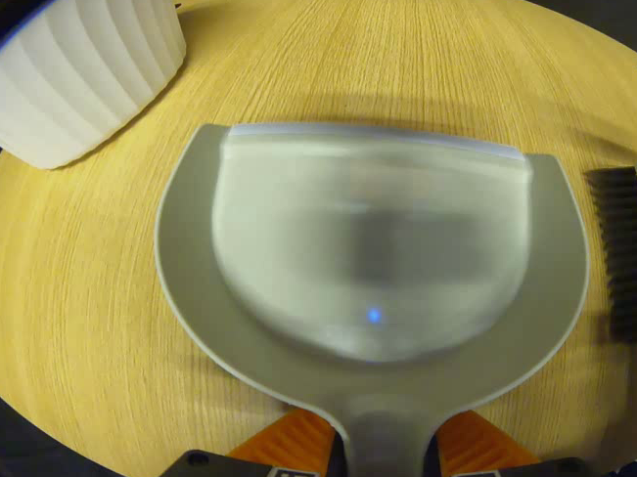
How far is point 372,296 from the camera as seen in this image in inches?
5.30

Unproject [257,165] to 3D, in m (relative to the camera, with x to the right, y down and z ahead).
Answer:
(-0.032, -0.043, 0.157)

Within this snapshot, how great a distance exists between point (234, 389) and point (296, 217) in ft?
0.316

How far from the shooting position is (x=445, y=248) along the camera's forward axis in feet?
0.447

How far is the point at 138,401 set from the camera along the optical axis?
0.128 m

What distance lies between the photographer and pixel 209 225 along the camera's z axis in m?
0.151

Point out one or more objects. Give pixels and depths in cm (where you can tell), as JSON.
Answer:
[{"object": "white ribbed garbage bin", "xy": [68, 75]}, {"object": "wooden desk", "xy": [78, 300]}, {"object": "empty grey dustpan", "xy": [372, 241], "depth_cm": 14.1}]

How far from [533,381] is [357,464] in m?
0.098

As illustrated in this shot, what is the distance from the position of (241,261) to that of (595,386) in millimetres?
205

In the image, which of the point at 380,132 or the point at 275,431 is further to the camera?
the point at 380,132

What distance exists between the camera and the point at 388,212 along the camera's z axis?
14.4 centimetres

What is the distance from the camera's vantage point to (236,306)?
0.136 m

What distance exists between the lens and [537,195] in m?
0.133

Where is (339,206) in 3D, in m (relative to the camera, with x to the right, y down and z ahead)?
(0.009, -0.017, 0.147)

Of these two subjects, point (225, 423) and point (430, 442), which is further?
point (225, 423)

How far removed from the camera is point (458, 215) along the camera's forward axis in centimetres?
14.0

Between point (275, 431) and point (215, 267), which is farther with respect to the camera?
point (215, 267)
